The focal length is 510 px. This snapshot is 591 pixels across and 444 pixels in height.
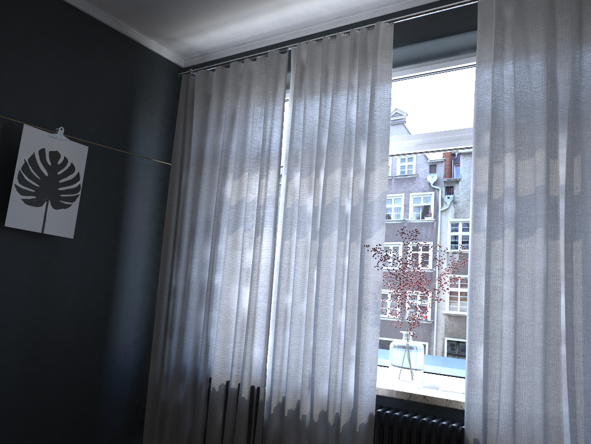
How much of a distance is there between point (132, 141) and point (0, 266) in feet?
3.93

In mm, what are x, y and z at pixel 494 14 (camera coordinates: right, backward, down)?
(945, -2432, -1025)

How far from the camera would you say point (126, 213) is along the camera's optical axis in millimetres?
3475

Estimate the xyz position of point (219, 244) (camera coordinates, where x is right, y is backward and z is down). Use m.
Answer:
(-0.49, -3.27, 0.09)

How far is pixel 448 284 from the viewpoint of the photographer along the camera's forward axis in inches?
110

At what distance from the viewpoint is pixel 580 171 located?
84.2 inches

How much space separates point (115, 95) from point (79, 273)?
1.20 meters

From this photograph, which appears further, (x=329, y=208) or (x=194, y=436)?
(x=194, y=436)

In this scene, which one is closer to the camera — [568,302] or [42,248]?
[568,302]

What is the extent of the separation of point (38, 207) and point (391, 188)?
6.63 ft

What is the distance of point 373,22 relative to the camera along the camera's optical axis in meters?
3.05

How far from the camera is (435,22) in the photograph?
2829 millimetres

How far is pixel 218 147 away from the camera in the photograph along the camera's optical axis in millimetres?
3392

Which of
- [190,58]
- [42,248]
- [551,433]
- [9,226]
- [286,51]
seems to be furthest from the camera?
[190,58]

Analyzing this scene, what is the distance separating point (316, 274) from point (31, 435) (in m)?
1.87

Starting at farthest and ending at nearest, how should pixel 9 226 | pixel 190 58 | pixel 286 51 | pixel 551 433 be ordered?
1. pixel 190 58
2. pixel 286 51
3. pixel 9 226
4. pixel 551 433

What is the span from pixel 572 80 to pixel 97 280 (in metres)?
2.86

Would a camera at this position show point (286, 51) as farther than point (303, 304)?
Yes

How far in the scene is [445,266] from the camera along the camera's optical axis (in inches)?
111

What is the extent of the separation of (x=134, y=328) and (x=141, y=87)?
1.68 meters

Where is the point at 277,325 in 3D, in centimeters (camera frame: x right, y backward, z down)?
(-10, -284, 53)

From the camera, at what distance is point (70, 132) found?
314 cm

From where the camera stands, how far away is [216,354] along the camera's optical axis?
309cm
